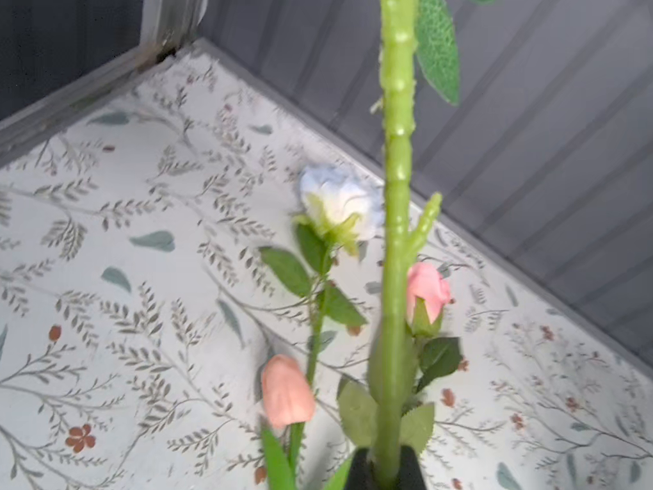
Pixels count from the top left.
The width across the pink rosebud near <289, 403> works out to 3.0 cm.
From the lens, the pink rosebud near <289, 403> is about 28.8 cm away.
